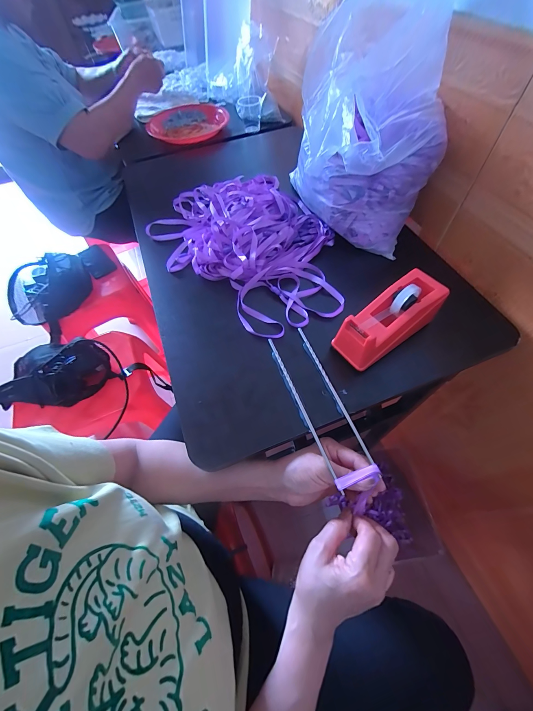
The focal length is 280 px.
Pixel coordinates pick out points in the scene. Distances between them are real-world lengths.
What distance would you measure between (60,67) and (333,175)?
1221 millimetres

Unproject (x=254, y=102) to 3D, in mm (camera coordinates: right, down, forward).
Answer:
(-35, -715, 805)

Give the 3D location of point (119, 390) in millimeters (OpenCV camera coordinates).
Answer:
(-377, 89, 726)

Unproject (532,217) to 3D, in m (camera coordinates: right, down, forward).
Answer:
(0.354, -0.184, 0.378)

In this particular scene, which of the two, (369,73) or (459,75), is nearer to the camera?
(369,73)

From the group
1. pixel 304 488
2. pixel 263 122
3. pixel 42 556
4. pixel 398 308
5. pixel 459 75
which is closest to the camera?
pixel 42 556

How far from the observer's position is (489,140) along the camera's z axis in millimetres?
399

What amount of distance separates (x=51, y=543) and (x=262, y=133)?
1009mm

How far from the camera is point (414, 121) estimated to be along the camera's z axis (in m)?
0.39

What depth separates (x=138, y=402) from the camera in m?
0.72

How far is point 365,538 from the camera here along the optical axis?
29.6 centimetres

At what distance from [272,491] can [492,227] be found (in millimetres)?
501

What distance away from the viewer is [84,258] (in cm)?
99.1

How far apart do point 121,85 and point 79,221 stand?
44.9 cm

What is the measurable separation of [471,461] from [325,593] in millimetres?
569

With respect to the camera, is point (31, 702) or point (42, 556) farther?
point (42, 556)

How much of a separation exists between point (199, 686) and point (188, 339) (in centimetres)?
35.7

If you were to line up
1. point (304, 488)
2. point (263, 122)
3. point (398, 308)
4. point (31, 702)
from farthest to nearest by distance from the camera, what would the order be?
point (263, 122) → point (398, 308) → point (304, 488) → point (31, 702)

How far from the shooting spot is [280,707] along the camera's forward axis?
0.26 meters

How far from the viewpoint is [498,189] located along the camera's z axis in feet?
1.33

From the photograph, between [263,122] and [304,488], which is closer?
[304,488]

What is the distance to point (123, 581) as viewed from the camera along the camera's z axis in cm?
20.8

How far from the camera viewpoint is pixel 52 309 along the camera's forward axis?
85.3cm
